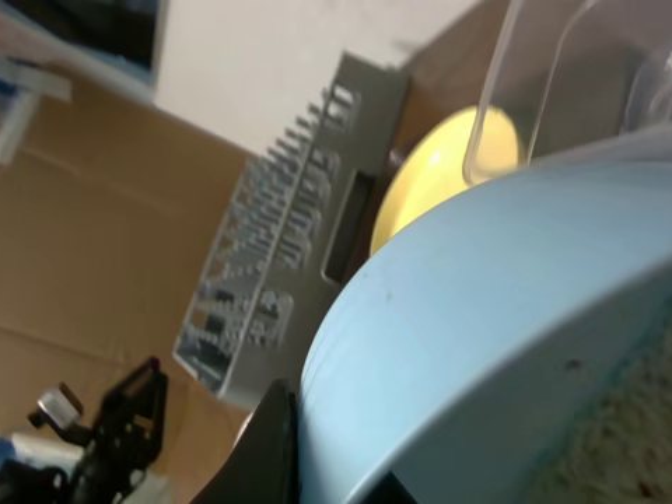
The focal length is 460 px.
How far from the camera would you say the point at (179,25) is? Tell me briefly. 753 millimeters, roughly.
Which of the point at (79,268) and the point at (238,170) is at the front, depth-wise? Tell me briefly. The point at (79,268), by the look of it.
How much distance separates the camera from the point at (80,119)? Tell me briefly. The point at (80,119) sits about 1006 millimeters away.
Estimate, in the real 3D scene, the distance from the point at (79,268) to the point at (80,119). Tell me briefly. Just about 345 millimeters.
